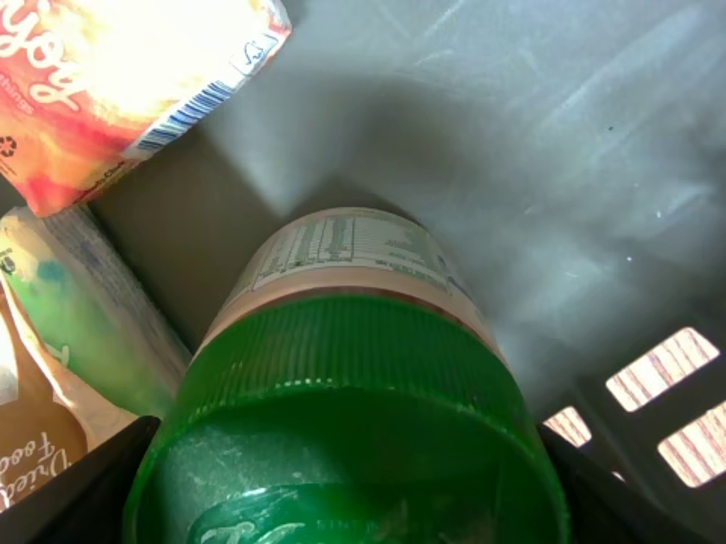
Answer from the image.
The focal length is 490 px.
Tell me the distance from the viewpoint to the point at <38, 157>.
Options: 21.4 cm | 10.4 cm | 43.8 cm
10.4 cm
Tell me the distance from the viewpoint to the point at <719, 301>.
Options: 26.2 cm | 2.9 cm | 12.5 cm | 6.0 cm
12.5 cm
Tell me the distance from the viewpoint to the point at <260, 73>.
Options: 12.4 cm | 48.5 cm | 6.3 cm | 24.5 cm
12.4 cm
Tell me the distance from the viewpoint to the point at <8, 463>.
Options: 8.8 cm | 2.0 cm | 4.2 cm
8.8 cm
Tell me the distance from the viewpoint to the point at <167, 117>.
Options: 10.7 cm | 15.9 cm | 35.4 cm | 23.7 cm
10.7 cm
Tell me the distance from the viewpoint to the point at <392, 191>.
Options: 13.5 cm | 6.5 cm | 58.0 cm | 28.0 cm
13.5 cm
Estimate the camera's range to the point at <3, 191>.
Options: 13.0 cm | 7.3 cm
13.0 cm
